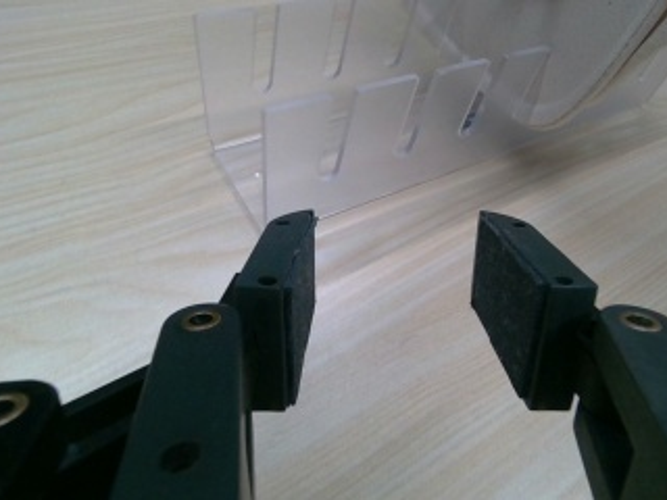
How far back from the lens is the spot at pixel <480, 130>, in cm? Tell me briefly.
Depth: 22.5 cm.
At what distance from the camera does the spot at pixel <638, 346> appear, in cm? Answer in a sentence.
The camera is 6.3 cm from the spot at pixel <638, 346>.
If I'm looking through this camera, how far away is the spot at pixel <226, 34>, in cm? Answer in a sentence.
It's about 19.3 cm away.
How far from the camera would you say the spot at pixel <505, 153> is, in cm? Tell me briefly.
Estimated at 25.9 cm.
Which is nearer to us in this shot, the spot at pixel <482, 330> or the spot at pixel <482, 169>? Answer in a sentence.
I'd say the spot at pixel <482, 330>.
How far away does the spot at pixel <384, 284> sit from the point where this was shot, in cm? Answer in a sentence.
The depth is 19.5 cm.
